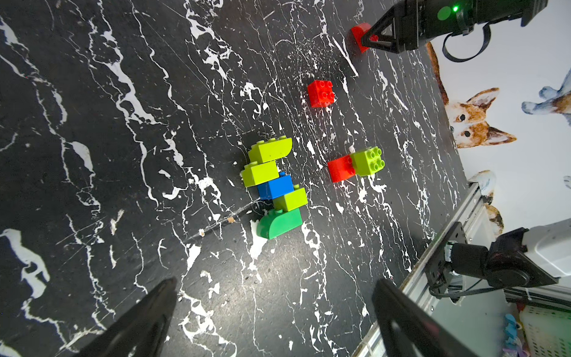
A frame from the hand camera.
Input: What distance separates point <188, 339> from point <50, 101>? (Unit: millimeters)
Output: 230 mm.
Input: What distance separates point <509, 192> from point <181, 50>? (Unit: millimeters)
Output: 864 mm.
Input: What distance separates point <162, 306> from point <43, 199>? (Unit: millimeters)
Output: 160 mm.
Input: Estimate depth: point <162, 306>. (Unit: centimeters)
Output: 7.9 cm.
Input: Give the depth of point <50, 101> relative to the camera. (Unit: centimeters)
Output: 15.6 cm.
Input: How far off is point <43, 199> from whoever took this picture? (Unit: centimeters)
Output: 15.0 cm.
